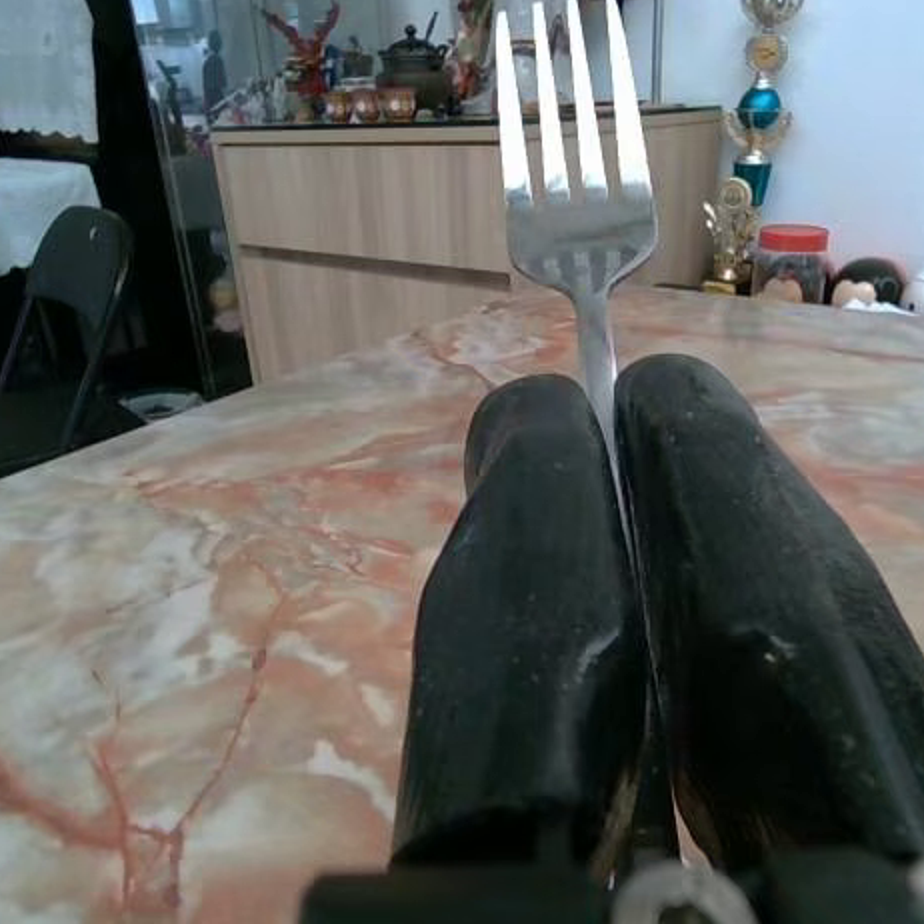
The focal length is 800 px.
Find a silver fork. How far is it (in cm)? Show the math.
Pixel: (577, 249)
Opposite edges: (508, 243), (656, 224)
Size in pixels = √((656 - 508)² + (243 - 224)²) = 149 px
True size ≈ 2.2 cm
Distance = focal length × true size / size in pixels = 800 × 2.2 / 149 = 11.8 cm
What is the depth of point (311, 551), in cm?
37.2
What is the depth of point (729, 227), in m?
1.27
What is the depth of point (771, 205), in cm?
130.7
